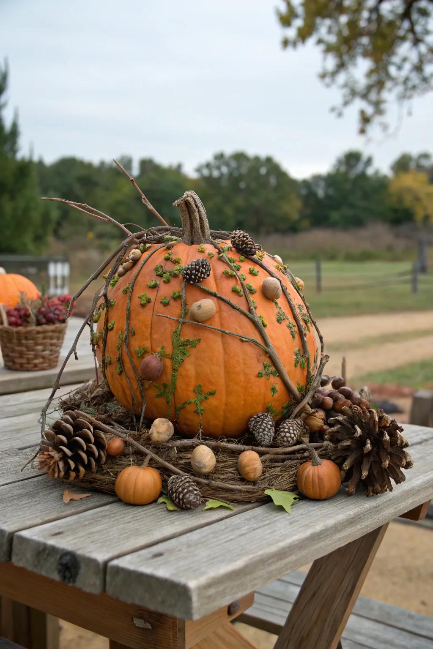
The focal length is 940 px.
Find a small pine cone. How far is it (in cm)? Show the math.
Pixel: (71, 448)
Opposite edges: (39, 464), (101, 432)
Size in the image = √((101 − 39)² + (464 − 432)²) = 70 px
Real size ≈ 8.2 cm
Distance from the camera = focal length × real size / size in the image = 940 × 8.2 / 70 = 110.1 cm
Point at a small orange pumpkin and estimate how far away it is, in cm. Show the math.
Pixel: (318, 478)
Opposite edges: (308, 444), (326, 497)
Size in the image = √((326 − 308)² + (497 − 444)²) = 56 px
Real size ≈ 6.4 cm
Distance from the camera = focal length × real size / size in the image = 940 × 6.4 / 56 = 107.4 cm
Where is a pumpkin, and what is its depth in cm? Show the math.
Pixel: (199, 349)
Opposite edges: (131, 269), (285, 407)
Size in the image = √((285 − 131)² + (407 − 269)²) = 207 px
Real size ≈ 26.6 cm
Distance from the camera = focal length × real size / size in the image = 940 × 26.6 / 207 = 120.8 cm
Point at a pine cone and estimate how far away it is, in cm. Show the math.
Pixel: (368, 449)
Opposite edges: (343, 408), (392, 489)
Size in the image = √((392 − 343)² + (489 − 408)²) = 95 px
Real size ≈ 11.0 cm
Distance from the camera = focal length × real size / size in the image = 940 × 11.0 / 95 = 108.8 cm
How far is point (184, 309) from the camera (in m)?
1.183
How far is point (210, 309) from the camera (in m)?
1.162
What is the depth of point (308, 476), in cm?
108.4
